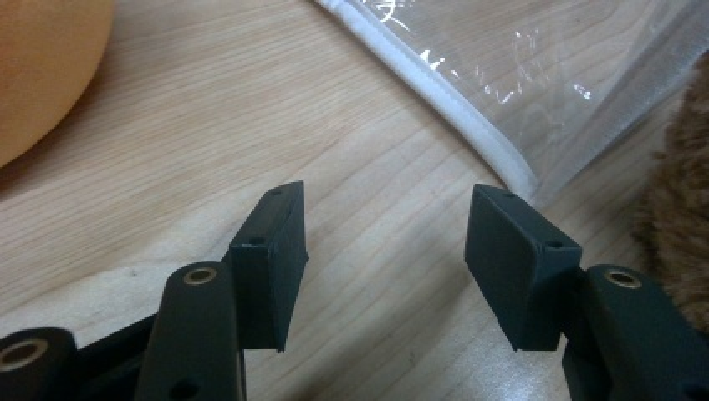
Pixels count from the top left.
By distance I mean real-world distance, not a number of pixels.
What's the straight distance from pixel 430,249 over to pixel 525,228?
Roughly 1.7 in.

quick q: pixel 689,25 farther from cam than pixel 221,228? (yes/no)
No.

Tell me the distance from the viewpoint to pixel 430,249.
Roughly 4.5 in.

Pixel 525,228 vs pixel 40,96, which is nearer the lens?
Pixel 525,228.

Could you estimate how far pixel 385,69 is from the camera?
Roughly 5.8 in.

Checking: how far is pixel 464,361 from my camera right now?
Roughly 4.0 in.

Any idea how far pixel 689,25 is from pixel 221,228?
Roughly 4.9 in.

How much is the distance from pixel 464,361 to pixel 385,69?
Roughly 4.4 in.

